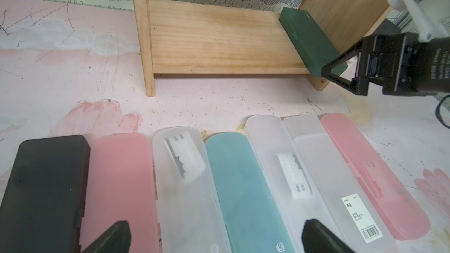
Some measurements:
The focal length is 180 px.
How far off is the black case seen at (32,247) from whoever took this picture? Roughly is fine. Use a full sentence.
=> Measured from the camera, the black case seen at (32,247) is 7 inches away.
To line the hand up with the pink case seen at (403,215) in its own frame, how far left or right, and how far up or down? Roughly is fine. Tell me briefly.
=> You'd move 12 inches to the right and 6 inches down.
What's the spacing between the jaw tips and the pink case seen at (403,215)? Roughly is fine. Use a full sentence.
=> The straight-line distance between the gripper tips and the pink case seen at (403,215) is 14 inches.
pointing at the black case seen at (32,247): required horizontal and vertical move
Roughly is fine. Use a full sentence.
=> Lining up the fingers on the black case seen at (32,247) means moving them 7 inches to the left and 4 inches down.
